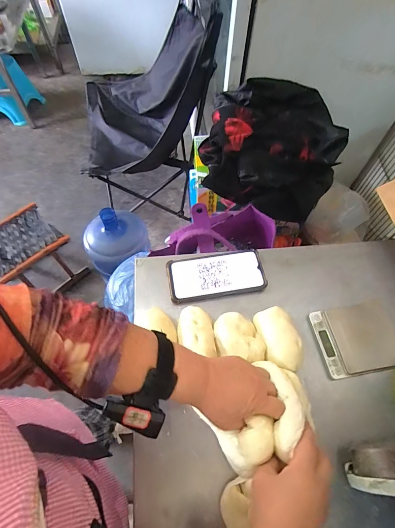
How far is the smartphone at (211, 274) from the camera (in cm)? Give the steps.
Edge pixels: (169, 284), (262, 268)
Real size across the view ~ 16.6 cm
Size in the image = sqrt((262 - 169)**2 + (284 - 268)**2) = 94 px
Focal length ~ 300 px
Distance = focal length * real size / size in the image = 300 * 16.6 / 94 = 53.0 cm
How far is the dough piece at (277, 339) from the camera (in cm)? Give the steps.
Edge pixels: (269, 307), (293, 372)
Real size across the view ~ 10.6 cm
Size in the image = sqrt((293 - 269)**2 + (372 - 307)**2) = 69 px
Distance = focal length * real size / size in the image = 300 * 10.6 / 69 = 46.1 cm
